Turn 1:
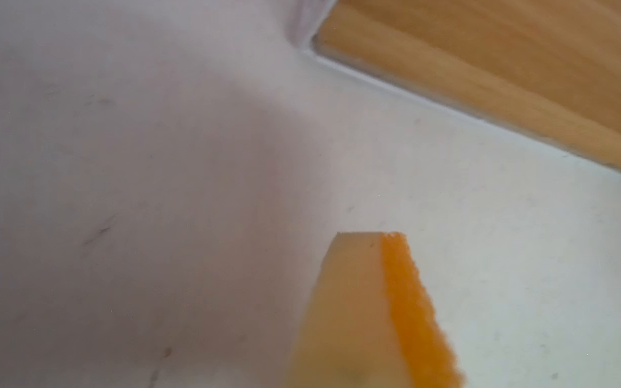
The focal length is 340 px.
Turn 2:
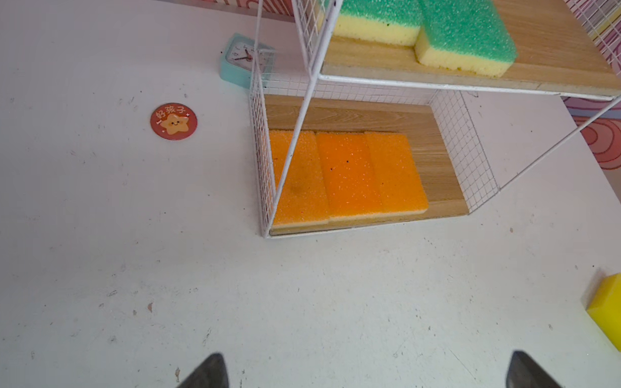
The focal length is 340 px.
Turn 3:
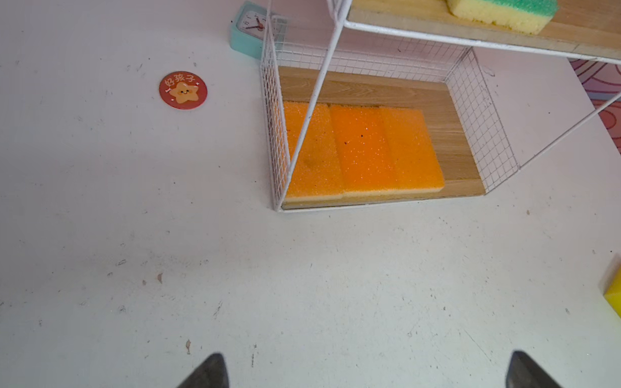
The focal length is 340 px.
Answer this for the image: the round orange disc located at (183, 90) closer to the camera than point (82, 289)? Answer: No
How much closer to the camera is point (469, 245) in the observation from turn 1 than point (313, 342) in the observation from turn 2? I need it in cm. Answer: 19.1 cm
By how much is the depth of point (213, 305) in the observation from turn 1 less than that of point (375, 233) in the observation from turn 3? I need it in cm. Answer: 26.1 cm
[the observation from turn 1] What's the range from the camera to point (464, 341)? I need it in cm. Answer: 17.3 cm
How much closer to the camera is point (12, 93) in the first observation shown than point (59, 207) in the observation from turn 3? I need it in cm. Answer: 21.9 cm
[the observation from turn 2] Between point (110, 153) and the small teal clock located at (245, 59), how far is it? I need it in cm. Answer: 19.4 cm
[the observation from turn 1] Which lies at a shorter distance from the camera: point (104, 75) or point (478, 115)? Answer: Point (104, 75)
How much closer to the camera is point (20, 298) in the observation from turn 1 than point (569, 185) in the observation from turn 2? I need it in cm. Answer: 43.7 cm
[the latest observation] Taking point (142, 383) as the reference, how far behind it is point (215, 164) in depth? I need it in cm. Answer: 9.0 cm
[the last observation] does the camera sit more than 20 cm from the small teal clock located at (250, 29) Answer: Yes
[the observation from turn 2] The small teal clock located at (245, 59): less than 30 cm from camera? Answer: No
